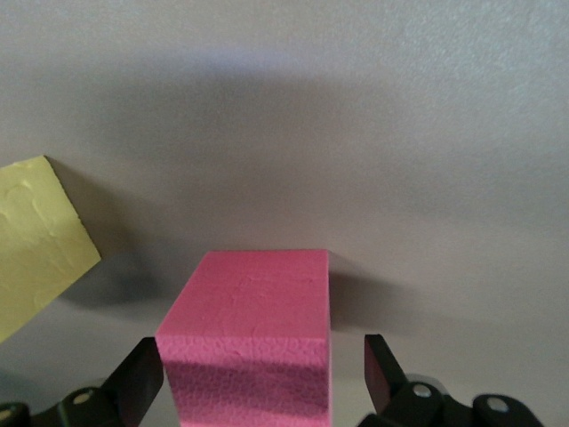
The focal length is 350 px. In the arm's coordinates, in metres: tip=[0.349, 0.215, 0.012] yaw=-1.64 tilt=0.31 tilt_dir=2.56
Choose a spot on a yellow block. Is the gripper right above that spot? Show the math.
Yellow block: at (48, 249)
Spot straight below the gripper: (263, 340)
Offset right in the image: about -0.096 m
Offset up in the image: about 0.045 m
Image right, in the arm's axes = (cos(yaw), sin(yaw)) = (cos(-1.64), sin(-1.64)) = (-0.069, -0.998)
Image up, in the arm's axes = (-sin(yaw), cos(yaw)) = (0.998, -0.069)
Move = offset right * image right + offset up * image up = -0.096 * (-0.069, -0.998) + 0.045 * (0.998, -0.069) = (0.052, 0.093) m
Goal = tip + move = (0.349, 0.215) + (0.052, 0.093) = (0.401, 0.308) m
Distance to move = sqrt(0.052^2 + 0.093^2) = 0.107 m
Lined up (within 0.02 m)? 0.107 >= 0.02, so no
